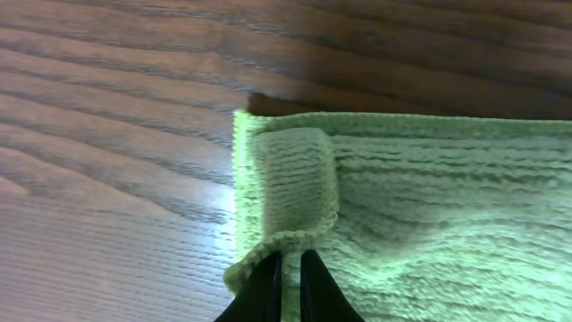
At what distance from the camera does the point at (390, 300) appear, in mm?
110
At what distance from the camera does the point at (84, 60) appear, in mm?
115
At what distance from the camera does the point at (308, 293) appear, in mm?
68
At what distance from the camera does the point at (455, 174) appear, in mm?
95
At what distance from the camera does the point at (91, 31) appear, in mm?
111
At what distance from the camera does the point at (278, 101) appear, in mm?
108
